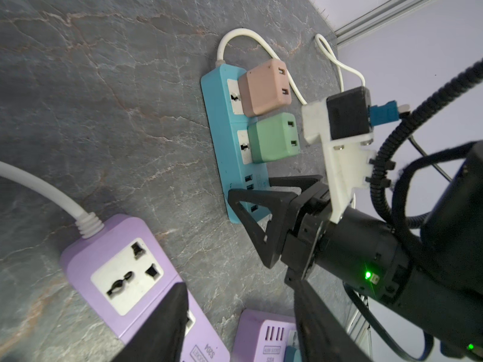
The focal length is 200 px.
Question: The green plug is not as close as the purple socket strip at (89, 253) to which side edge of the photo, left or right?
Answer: left

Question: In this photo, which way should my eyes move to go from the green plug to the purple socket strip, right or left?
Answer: left

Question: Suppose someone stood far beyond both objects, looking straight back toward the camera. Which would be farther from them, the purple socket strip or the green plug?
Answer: the purple socket strip

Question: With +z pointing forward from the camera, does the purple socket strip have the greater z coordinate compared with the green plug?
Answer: no

